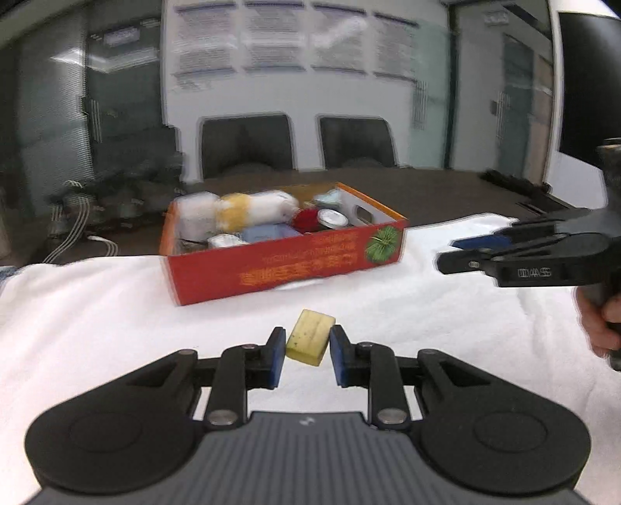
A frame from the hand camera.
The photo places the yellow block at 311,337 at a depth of 138 mm.
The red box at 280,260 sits 343 mm from the camera.
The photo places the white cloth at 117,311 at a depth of 310 mm.
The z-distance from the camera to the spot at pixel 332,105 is 2634 mm.
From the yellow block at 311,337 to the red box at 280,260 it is 212 mm.
